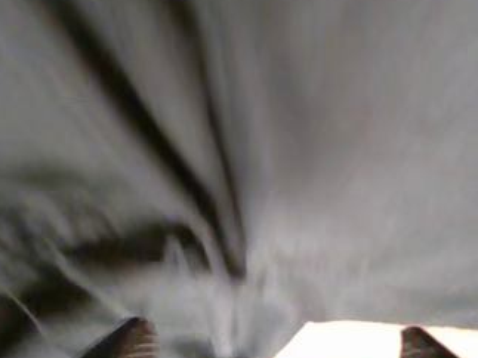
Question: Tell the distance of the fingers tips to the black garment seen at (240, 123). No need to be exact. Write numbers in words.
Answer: nine centimetres

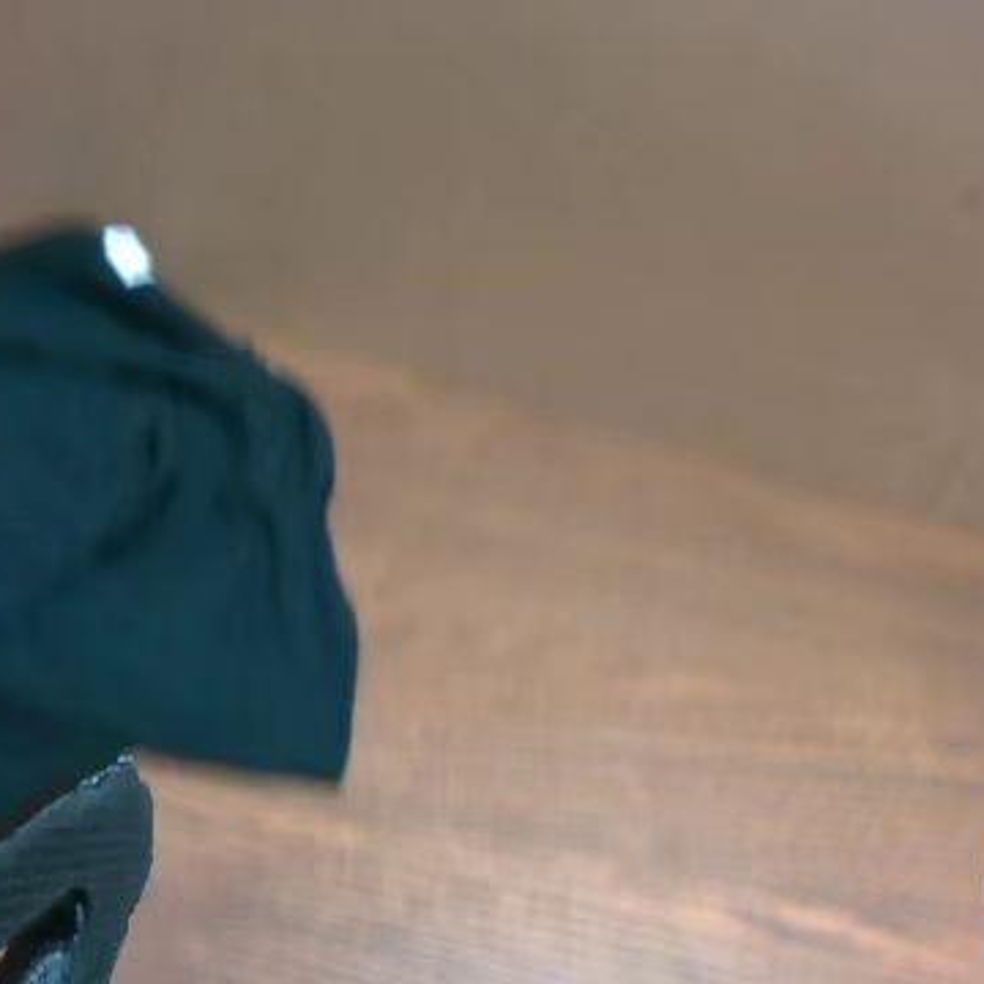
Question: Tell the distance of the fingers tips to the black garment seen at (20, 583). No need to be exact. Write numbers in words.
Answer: thirty-three centimetres

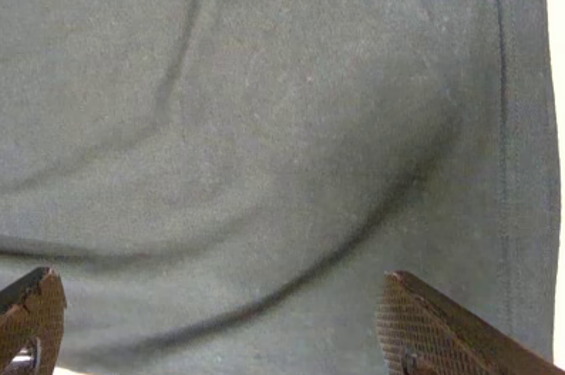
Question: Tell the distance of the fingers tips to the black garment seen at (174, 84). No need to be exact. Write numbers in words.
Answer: eighteen centimetres

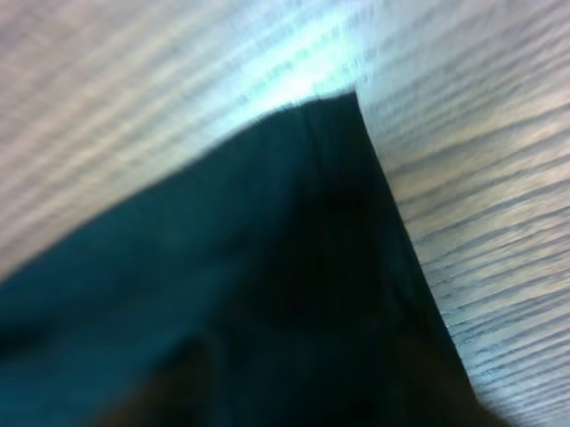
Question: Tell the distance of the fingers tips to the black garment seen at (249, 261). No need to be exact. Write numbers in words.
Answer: seven centimetres

